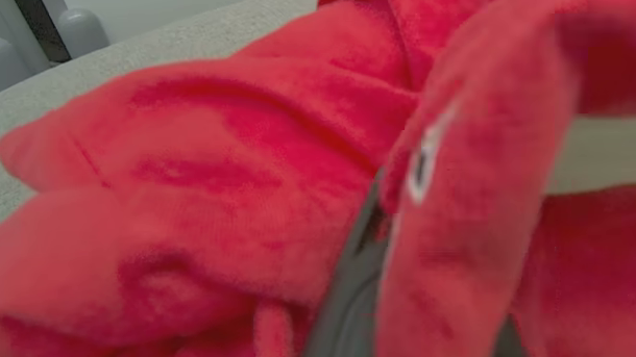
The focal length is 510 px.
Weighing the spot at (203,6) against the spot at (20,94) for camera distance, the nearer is the spot at (20,94).
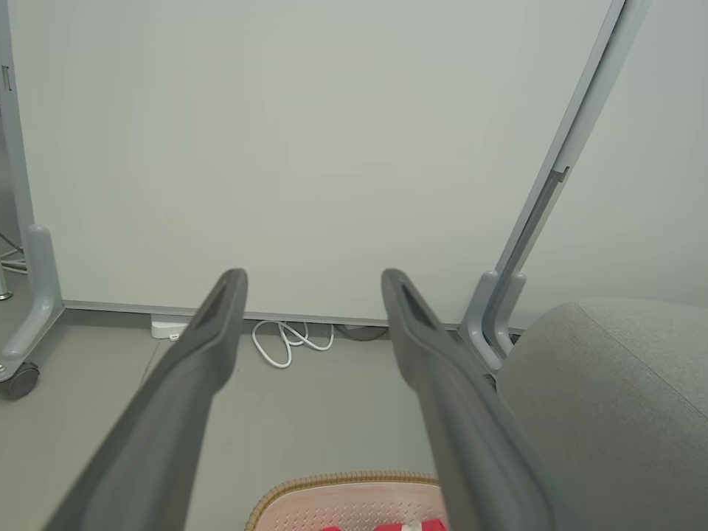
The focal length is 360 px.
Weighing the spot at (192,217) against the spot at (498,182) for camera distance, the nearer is the spot at (192,217).
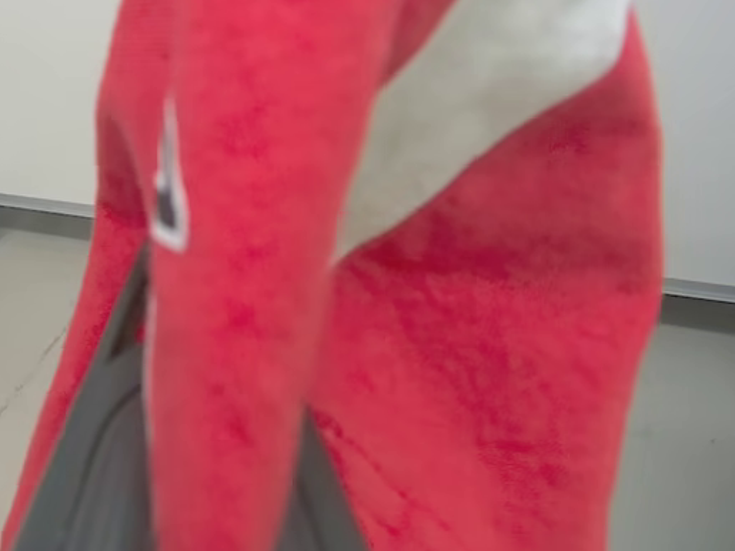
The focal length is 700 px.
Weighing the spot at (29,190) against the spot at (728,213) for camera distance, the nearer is the spot at (728,213).
